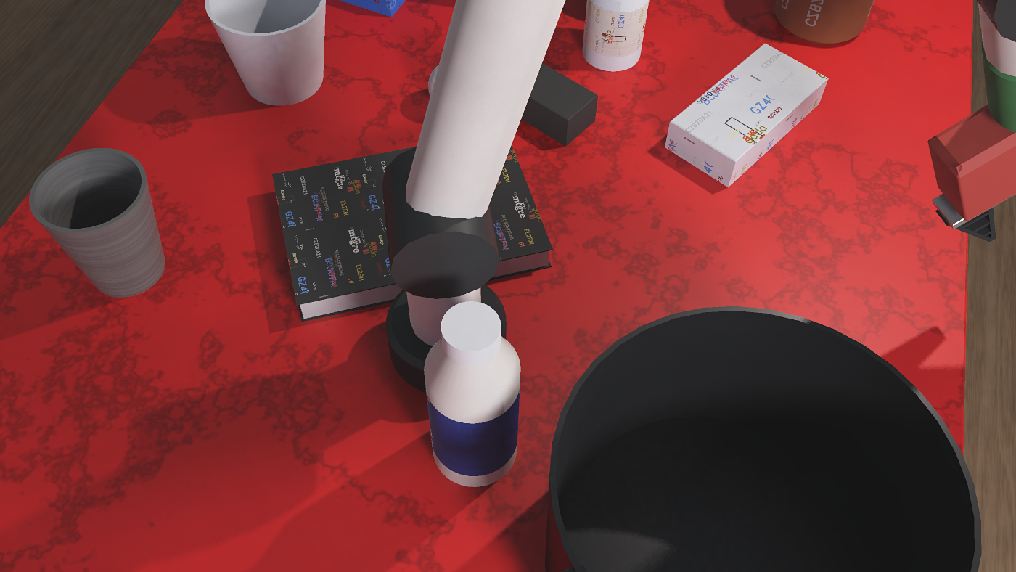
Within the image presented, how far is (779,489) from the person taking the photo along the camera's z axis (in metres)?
0.57

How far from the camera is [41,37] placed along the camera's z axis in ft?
5.99

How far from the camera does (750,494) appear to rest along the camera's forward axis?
564mm

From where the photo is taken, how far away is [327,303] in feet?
2.07

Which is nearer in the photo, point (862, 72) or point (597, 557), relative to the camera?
point (597, 557)

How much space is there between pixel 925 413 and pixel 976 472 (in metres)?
0.97

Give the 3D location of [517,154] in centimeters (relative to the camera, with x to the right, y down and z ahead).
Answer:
(0.7, -10.0, 73.0)

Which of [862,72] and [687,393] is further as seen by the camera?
[862,72]

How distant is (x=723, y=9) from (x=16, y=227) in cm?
59.7

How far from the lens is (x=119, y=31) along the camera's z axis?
72.36 inches

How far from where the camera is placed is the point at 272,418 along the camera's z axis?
1.949ft

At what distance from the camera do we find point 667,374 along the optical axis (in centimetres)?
54.8

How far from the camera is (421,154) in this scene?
1.547ft

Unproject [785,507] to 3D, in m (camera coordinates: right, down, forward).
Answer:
(0.163, 0.130, 0.559)

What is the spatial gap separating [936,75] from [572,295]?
0.38 metres

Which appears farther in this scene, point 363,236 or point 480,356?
point 363,236

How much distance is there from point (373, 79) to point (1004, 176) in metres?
0.47
